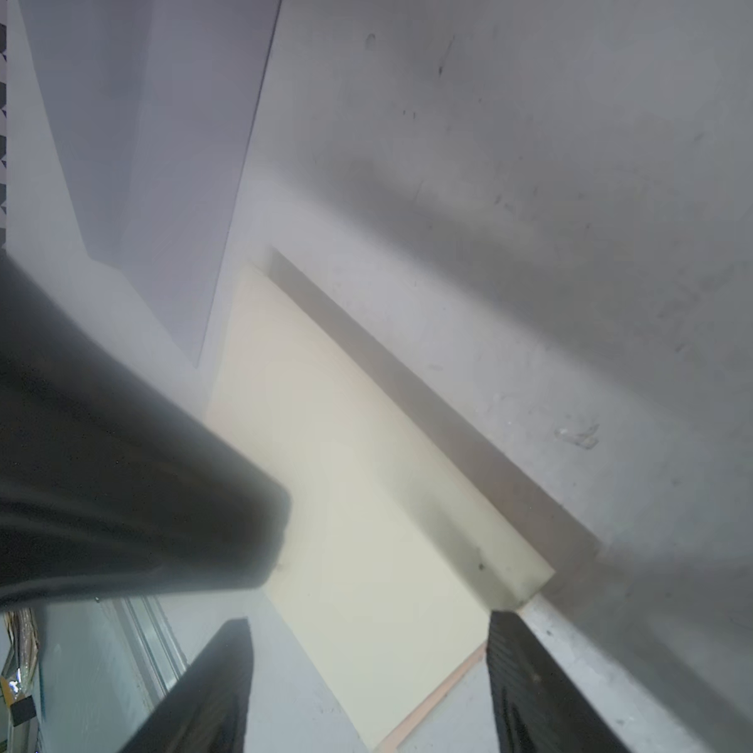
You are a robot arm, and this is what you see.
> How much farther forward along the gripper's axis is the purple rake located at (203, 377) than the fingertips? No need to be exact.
I'd need a view that shows the purple rake, and this one doesn't.
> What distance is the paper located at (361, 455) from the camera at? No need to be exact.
13 centimeters
